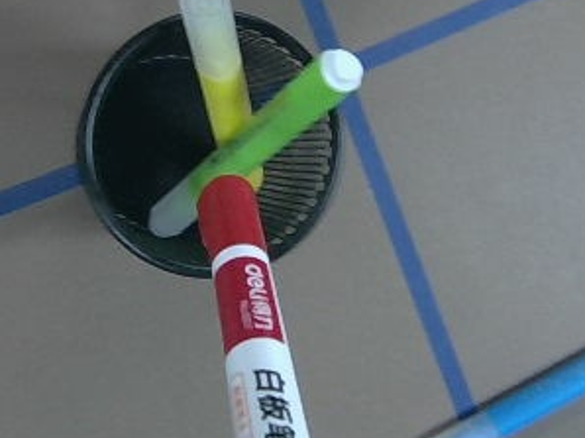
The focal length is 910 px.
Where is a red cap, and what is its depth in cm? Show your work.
Position in the image: (226, 201)
Endpoints: (198, 223), (258, 210)
Size in the image = sqrt((258 - 198)^2 + (223 - 210)^2) = 61 px
Real size: about 1.9 cm
Distance = focal length * real size / size in the image = 910 * 1.9 / 61 = 28.3 cm
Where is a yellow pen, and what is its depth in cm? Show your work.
Position in the image: (205, 4)
Endpoints: (194, 68), (240, 57)
Size in the image = sqrt((240 - 194)^2 + (68 - 57)^2) = 47 px
Real size: about 1.6 cm
Distance = focal length * real size / size in the image = 910 * 1.6 / 47 = 31.0 cm
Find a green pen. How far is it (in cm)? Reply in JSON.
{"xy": [332, 77], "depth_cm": 28.0}
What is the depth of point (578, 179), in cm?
44.3
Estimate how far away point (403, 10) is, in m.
0.42
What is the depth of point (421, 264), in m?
0.42
